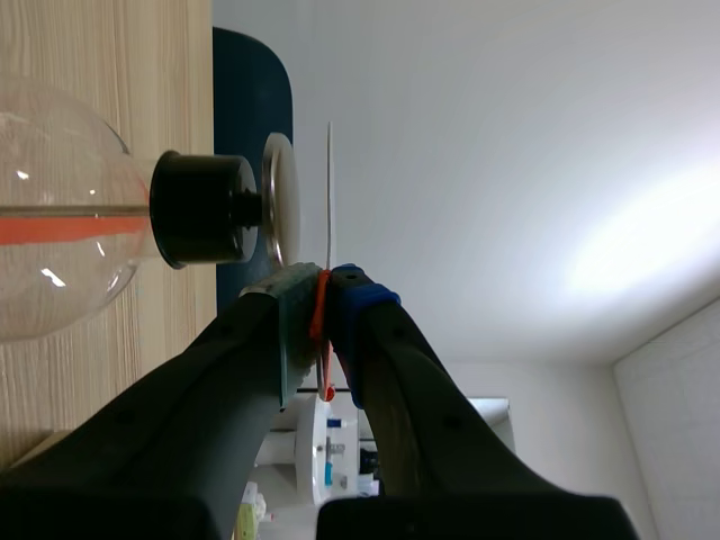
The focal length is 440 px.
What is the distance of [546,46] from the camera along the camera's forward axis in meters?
1.00

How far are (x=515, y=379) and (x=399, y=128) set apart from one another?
1954 mm

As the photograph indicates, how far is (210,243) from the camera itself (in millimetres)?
139

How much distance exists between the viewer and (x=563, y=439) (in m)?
2.47

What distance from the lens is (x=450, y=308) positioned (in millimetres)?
2093

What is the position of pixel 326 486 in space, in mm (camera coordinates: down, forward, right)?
(1190, 2373, -216)

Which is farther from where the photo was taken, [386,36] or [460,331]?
[460,331]

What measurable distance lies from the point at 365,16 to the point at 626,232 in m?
1.19

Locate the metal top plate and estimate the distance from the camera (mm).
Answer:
(282,203), 146 mm

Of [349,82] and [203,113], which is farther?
[349,82]

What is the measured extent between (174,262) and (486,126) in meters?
1.19

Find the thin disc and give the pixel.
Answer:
(329,191)

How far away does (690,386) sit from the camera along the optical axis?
206.0cm

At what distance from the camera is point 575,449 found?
8.013 ft

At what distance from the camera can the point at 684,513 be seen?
2.07m

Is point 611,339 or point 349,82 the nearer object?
point 349,82

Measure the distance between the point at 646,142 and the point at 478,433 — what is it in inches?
56.77

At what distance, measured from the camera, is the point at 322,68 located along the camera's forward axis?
3.481ft

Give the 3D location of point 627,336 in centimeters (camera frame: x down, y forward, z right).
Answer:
(36.5, 228.4, 136.6)
